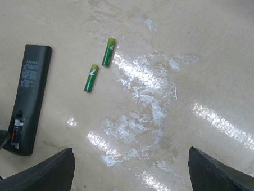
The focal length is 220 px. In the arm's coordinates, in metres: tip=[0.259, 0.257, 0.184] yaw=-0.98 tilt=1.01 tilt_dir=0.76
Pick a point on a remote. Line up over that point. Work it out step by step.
Remote: at (30, 94)
Where the gripper would land: (163, 152)
Gap right in the image ≈ -0.212 m
Gap up in the image ≈ 0.094 m
Image right, in the arm's axes = (cos(yaw), sin(yaw)) = (cos(-0.98), sin(-0.98)) = (0.557, -0.830)
Image up, in the arm's axes = (-sin(yaw), cos(yaw)) = (0.830, 0.557)
Move = gap right × image right + gap up × image up = -0.212 × (0.557, -0.830) + 0.094 × (0.830, 0.557) = (-0.040, 0.228) m
Target = tip + move = (0.259, 0.257) + (-0.040, 0.228) = (0.219, 0.485) m
Length of the move = √((-0.040)² + 0.228²) = 0.231 m
Lined up before moving (within 0.02 m)? 0.231 ≥ 0.02, so no
